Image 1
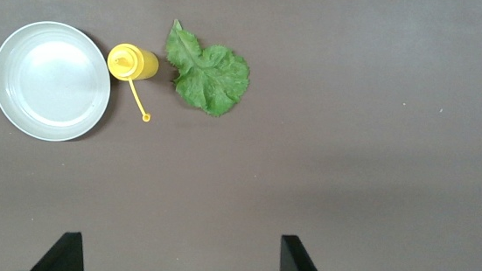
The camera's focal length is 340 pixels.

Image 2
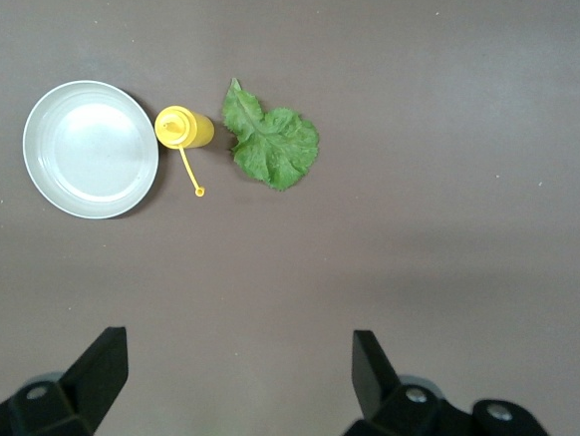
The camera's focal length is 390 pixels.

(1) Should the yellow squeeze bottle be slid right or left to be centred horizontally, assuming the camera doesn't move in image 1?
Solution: Right.
